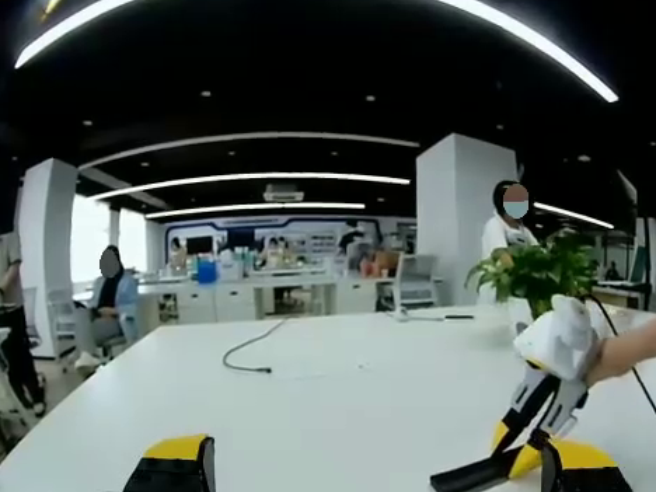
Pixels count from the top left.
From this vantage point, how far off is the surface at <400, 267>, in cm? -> 270.3
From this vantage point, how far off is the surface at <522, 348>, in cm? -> 23.2
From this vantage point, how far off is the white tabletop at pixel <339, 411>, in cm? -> 41.6
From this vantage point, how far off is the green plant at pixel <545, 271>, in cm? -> 58.9
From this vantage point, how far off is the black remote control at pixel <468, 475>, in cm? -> 21.4
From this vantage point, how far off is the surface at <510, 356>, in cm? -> 57.4
